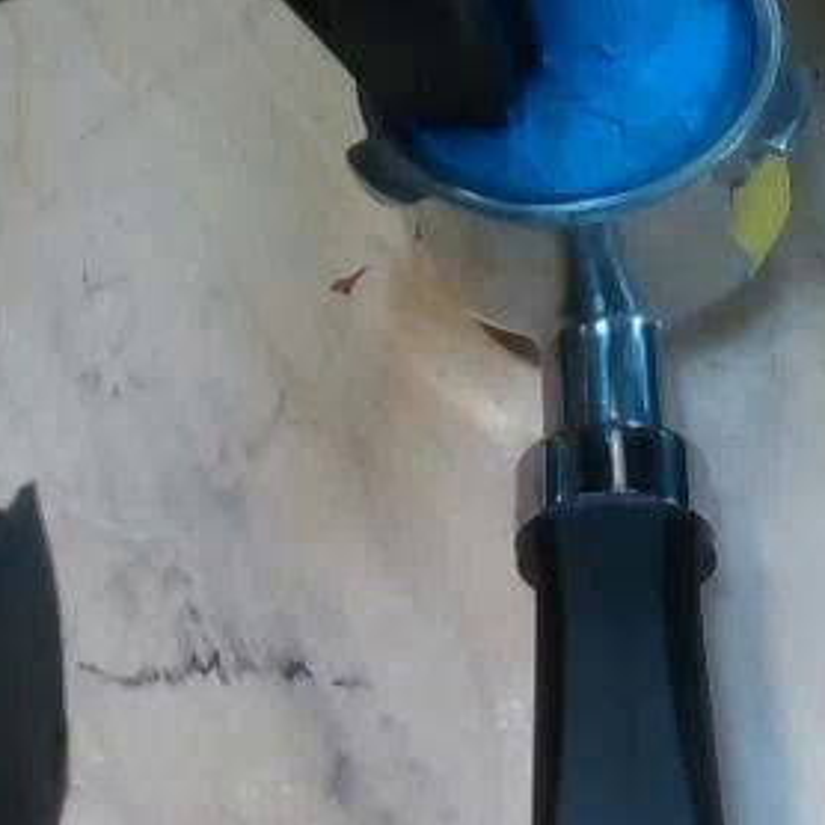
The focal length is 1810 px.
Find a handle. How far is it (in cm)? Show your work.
Pixel: (615, 568)
Edge pixels: (539, 677), (705, 671)
Apparent span = √((705 - 539)² + (677 - 671)²) = 166 px
Actual span ≈ 2.0 cm
Depth = focal length × actual span / apparent span = 1810 × 2.0 / 166 = 21.8 cm
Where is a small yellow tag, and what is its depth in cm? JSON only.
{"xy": [761, 200], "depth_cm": 24.7}
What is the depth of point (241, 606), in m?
0.250
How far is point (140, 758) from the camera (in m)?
0.240
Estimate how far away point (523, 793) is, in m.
0.233
